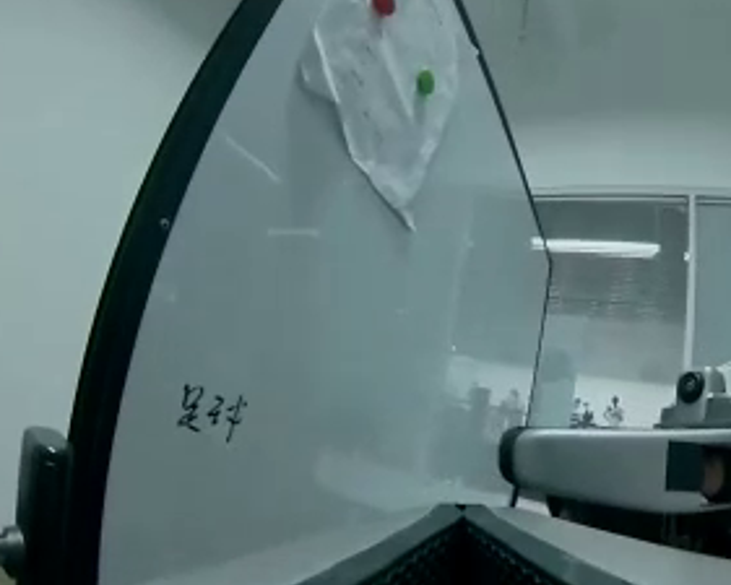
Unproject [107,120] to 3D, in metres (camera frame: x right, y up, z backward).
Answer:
(-1.306, 0.846, -1.807)

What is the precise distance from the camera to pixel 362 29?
1.036ft

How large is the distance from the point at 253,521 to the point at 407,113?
390 millimetres

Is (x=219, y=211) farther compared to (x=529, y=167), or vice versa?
(x=529, y=167)

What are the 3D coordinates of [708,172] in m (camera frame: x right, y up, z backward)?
(1.733, 0.665, -1.512)

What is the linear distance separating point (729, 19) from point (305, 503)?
10.638 feet

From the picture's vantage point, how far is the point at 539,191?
2040 mm

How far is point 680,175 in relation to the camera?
5.252 ft

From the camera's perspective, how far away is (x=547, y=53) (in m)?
2.277

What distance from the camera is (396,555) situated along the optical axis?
77mm

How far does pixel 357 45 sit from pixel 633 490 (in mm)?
364

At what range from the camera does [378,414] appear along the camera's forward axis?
1.286ft

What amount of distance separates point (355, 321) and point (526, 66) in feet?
9.049

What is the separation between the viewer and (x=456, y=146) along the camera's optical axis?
49.8 cm

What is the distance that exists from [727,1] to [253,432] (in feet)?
10.357

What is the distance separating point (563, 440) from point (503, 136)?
673mm

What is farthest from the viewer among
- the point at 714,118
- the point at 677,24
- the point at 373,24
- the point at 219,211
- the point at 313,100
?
the point at 677,24

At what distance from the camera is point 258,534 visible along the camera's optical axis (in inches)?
10.44

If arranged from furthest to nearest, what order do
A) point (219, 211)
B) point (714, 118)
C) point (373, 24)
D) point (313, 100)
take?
1. point (714, 118)
2. point (373, 24)
3. point (313, 100)
4. point (219, 211)

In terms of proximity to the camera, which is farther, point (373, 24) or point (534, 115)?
point (534, 115)

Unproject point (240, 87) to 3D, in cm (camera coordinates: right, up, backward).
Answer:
(-8.0, 12.6, -23.3)

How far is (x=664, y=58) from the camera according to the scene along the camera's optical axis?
178.9 cm

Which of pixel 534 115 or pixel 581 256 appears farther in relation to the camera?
pixel 534 115
